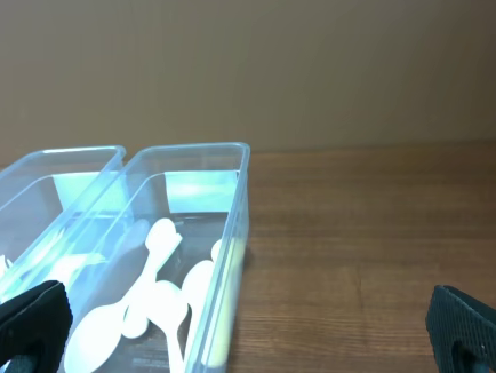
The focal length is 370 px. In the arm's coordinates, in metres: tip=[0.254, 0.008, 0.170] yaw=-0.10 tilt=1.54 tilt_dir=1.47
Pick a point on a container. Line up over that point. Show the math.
Container: pixel (24, 207)
Where the gripper would land: below the image
Error right in the image ≈ -0.276 m
Error up in the image ≈ 0.294 m
Image right, in the arm's axes = (cos(yaw), sin(yaw)) = (cos(-0.10), sin(-0.10)) = (0.995, -0.100)
Image up, in the arm's axes = (-sin(yaw), cos(yaw)) = (0.100, 0.995)
Move = error right × image right + error up × image up = -0.276 × (0.995, -0.100) + 0.294 × (0.100, 0.995) = (-0.245, 0.320) m
Goal = tip + move = (0.254, 0.008) + (-0.245, 0.320) = (0.009, 0.328) m
Length of the move = √((-0.245)² + 0.320²) = 0.403 m
Already lined up (within 0.02 m)? 0.403 ≥ 0.02, so no
